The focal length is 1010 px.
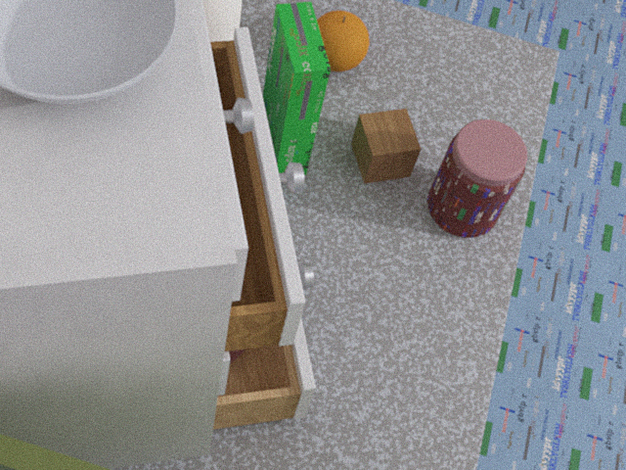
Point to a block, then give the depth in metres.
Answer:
[385, 145], 1.147 metres

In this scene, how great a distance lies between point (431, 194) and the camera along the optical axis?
115.8 centimetres

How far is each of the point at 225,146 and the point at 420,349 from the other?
0.451m

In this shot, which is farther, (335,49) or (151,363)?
(335,49)

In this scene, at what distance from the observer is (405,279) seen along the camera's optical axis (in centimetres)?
113.1

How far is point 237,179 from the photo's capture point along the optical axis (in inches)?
36.12

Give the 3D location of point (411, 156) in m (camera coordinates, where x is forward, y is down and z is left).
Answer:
(1.159, -0.090, -0.113)

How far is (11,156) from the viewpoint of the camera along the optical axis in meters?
0.675

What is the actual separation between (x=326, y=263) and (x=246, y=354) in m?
0.149

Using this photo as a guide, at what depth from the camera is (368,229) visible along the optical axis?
1.157 m

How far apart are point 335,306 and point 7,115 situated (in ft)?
1.638

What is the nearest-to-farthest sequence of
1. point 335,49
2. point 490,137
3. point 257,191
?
point 257,191
point 490,137
point 335,49

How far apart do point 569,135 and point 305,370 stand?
146.8 centimetres

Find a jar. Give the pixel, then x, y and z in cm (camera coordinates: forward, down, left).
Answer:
(476, 178), at (106.8, -5.9, -17.3)

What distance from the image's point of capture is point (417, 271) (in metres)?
1.138

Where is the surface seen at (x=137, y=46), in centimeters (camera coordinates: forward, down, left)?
(72.5, -13.5, 12.6)

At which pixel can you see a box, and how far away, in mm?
[294, 83], 1022 mm

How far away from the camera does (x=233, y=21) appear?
97.9 cm

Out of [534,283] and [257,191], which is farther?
[534,283]

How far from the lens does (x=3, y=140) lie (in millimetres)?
681
